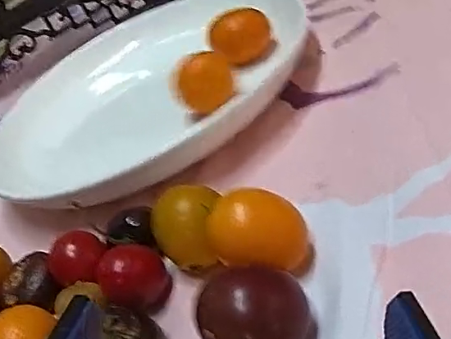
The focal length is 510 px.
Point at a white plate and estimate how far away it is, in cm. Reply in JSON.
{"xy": [100, 127], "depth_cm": 36.7}
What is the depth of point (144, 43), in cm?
43.7
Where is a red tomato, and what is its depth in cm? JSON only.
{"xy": [132, 275], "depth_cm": 20.3}
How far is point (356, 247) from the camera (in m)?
0.196
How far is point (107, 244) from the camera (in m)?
0.236
